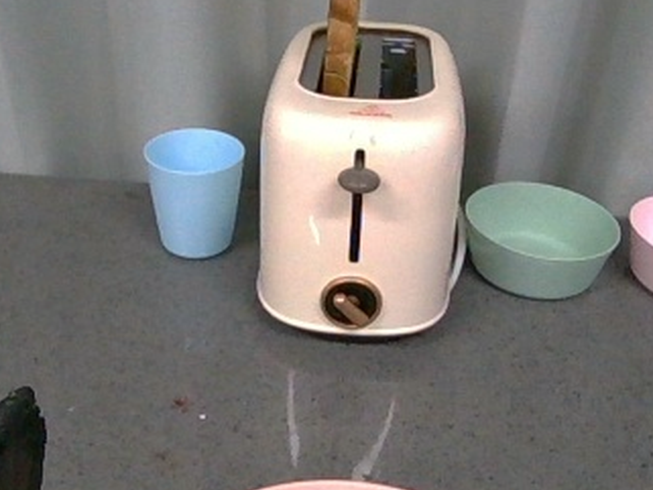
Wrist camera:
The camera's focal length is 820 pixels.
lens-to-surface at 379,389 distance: 51.8 centimetres
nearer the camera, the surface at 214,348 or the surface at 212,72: the surface at 214,348
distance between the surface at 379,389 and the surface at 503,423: 7.9 centimetres
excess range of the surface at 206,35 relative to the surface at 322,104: 18.7 centimetres
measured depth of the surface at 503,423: 49.8 centimetres
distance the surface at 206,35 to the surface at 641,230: 39.1 centimetres
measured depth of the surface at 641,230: 66.5 centimetres
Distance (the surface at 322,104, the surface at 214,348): 18.0 centimetres
